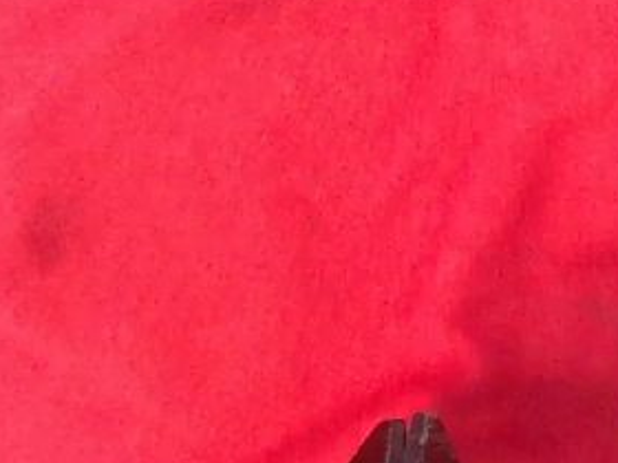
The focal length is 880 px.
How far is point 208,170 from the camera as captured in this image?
16.9 cm

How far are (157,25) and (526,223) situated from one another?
7.4 cm

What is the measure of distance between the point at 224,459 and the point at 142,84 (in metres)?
0.080

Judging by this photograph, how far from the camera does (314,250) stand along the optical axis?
168 mm

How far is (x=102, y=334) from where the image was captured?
0.187 meters

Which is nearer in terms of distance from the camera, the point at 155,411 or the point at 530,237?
the point at 530,237

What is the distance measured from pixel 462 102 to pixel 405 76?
1.1cm

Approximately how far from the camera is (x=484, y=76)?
0.491 feet

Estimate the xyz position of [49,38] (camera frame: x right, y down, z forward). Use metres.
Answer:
(-0.046, -0.034, 0.169)

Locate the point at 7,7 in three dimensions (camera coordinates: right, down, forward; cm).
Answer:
(-5.3, -3.9, 17.0)

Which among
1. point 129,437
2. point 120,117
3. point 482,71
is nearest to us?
point 482,71

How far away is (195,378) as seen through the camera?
0.184 metres

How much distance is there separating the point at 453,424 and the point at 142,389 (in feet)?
0.217

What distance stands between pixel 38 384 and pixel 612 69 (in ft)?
0.440

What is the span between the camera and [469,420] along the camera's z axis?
6.66 inches

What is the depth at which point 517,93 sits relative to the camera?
0.149 m

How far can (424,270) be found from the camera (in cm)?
16.3

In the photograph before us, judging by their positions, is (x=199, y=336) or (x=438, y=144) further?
(x=199, y=336)

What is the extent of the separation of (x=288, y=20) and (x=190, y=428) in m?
0.087

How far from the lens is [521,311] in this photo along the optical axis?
0.159 metres

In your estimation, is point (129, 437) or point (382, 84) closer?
point (382, 84)

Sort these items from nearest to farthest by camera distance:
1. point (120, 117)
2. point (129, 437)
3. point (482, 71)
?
point (482, 71) → point (120, 117) → point (129, 437)

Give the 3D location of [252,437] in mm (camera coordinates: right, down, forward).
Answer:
(-12, 44, 186)
